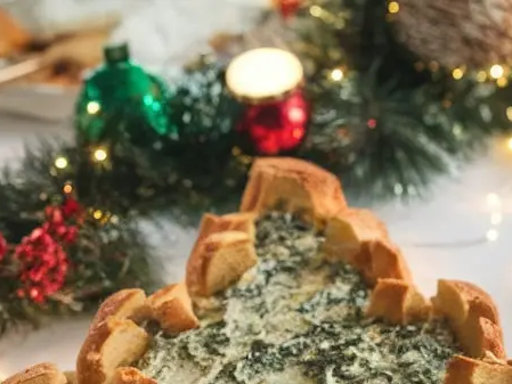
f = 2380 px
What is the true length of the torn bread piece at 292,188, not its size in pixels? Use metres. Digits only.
0.05
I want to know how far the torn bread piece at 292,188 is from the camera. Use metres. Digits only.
1.19
